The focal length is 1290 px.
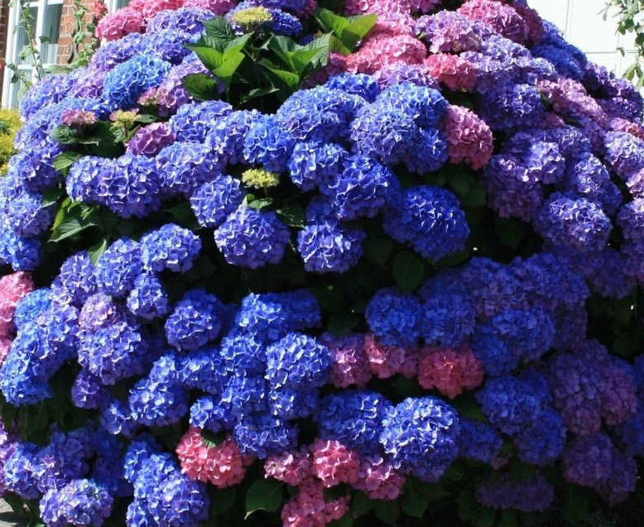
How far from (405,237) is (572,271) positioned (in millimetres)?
690

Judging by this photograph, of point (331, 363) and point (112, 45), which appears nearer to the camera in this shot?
point (331, 363)

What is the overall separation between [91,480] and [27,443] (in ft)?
1.11

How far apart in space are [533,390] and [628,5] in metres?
3.07

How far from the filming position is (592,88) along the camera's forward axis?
223 inches

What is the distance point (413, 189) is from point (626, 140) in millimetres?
1045

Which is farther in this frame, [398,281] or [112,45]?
[112,45]

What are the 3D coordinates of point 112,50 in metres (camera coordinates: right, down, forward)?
(-0.84, -0.86, 5.24)

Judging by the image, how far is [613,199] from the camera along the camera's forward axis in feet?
15.6

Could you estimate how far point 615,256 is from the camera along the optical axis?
475 cm

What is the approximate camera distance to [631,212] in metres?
4.73

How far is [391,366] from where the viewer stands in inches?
171

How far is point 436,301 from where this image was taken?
173 inches

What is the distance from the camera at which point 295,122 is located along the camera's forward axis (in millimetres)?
4465

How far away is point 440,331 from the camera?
4338 mm

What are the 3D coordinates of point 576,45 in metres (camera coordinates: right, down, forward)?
(1.51, -1.29, 7.62)

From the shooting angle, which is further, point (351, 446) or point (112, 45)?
point (112, 45)

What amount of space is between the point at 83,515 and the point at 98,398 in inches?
16.2

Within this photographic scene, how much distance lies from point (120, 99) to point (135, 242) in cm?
68

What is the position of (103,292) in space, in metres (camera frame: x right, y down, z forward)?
(-0.78, 0.10, 4.61)

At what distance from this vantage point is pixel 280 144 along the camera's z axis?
441 centimetres
